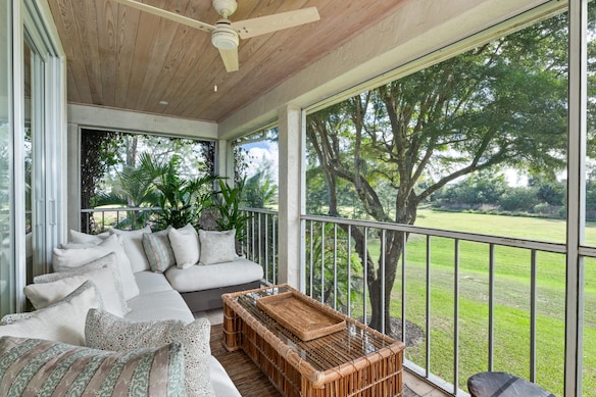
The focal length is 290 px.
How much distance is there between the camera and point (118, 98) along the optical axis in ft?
12.2

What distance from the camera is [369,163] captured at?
8.53 feet

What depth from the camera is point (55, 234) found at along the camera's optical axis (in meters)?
2.30

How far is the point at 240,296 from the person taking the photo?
7.02 ft

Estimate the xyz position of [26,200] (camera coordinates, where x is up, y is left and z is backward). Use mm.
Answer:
(-12, 1535, -1587)

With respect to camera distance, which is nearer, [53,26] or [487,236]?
[487,236]

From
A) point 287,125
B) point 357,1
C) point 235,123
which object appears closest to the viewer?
point 357,1

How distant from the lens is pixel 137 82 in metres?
3.19

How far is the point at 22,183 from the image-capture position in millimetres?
1429

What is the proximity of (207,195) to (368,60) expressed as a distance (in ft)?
10.7

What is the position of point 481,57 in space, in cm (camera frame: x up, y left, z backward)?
(86, -112, -178)

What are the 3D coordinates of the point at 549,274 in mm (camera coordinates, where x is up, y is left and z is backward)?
(-385, -1279, -1483)

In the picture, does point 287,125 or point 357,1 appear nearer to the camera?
point 357,1

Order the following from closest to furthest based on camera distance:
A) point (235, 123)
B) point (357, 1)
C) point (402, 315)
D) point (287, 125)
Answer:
point (357, 1), point (402, 315), point (287, 125), point (235, 123)

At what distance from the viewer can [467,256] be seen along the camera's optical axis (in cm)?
187

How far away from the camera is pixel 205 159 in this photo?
198 inches

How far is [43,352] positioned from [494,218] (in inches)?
80.9

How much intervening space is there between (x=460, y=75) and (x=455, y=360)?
1818 millimetres

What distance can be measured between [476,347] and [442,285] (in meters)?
0.40

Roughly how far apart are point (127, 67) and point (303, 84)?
5.79 feet

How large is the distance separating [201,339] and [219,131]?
178 inches

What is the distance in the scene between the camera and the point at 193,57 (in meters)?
2.58

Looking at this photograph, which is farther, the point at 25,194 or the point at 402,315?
the point at 402,315
